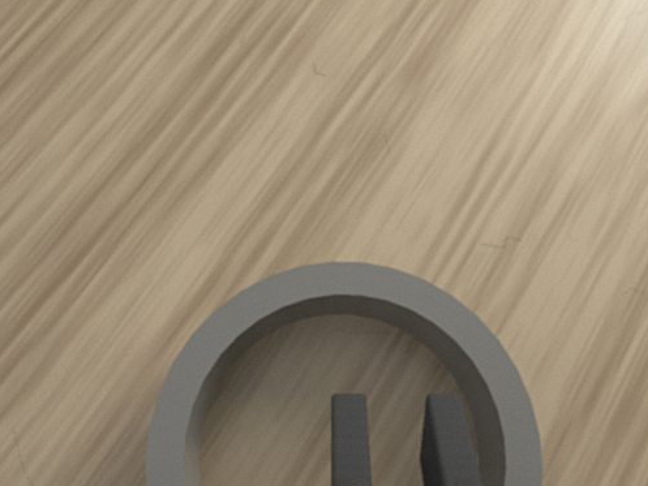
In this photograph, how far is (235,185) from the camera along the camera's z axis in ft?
0.634

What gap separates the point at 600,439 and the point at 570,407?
12 millimetres

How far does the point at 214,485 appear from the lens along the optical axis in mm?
165

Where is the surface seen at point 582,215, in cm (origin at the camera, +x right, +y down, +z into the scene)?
(8.0, -0.8, 19.4)

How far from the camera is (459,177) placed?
0.645 feet

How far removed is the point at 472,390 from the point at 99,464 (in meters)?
0.101

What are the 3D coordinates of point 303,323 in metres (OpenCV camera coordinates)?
(-0.006, 0.023, 0.180)

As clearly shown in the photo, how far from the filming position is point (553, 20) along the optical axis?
0.217 meters

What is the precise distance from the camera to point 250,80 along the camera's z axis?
0.673 ft

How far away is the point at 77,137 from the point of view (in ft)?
0.644

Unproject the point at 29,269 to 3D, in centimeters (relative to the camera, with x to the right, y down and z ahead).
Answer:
(-8.5, 0.8, 18.3)

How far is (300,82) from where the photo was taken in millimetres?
205

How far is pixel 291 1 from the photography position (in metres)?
0.215

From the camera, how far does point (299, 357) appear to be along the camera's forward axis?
177mm
